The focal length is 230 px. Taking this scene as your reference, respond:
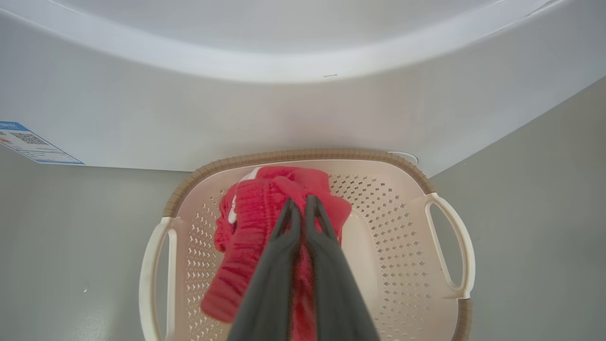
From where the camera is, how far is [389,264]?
285 mm

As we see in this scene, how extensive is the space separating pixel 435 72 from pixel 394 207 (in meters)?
0.154

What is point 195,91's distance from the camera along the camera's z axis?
0.650 feet

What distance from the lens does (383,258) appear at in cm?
29.5

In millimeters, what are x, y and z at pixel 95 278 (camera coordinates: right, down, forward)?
(-280, 128, 294)

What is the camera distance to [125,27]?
15.3 cm

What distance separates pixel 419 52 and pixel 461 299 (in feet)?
0.700

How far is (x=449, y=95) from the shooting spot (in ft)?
0.700

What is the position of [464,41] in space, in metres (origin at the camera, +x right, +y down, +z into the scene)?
(0.115, -0.102, 0.159)

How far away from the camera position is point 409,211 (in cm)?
26.5

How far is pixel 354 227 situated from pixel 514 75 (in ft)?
0.808

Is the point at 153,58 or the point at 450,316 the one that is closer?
the point at 153,58

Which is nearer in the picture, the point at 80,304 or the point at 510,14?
the point at 510,14

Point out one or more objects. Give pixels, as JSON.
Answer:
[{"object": "red cloth", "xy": [255, 227]}, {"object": "basket", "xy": [293, 155]}]

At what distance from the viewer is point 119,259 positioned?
1.008ft

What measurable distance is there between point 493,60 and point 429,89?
0.049m

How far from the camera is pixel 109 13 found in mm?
145
